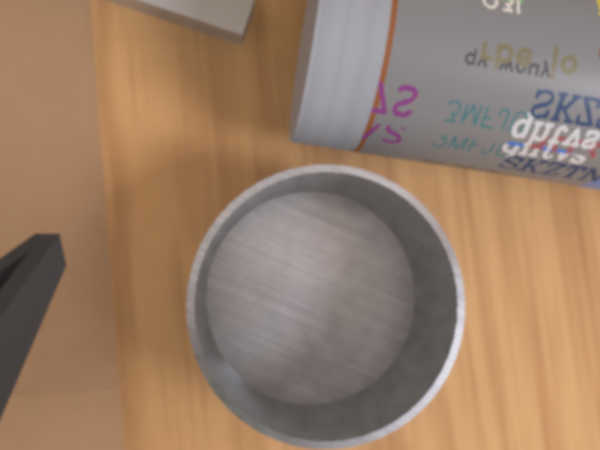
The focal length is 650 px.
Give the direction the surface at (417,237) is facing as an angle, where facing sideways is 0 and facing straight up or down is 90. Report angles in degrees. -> 2 degrees.
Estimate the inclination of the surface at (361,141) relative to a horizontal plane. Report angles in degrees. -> 76 degrees.
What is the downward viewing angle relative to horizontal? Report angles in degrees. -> 83 degrees.
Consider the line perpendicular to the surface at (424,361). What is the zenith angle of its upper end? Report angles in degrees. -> 88 degrees.
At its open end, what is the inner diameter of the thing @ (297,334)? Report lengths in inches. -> 2 inches.
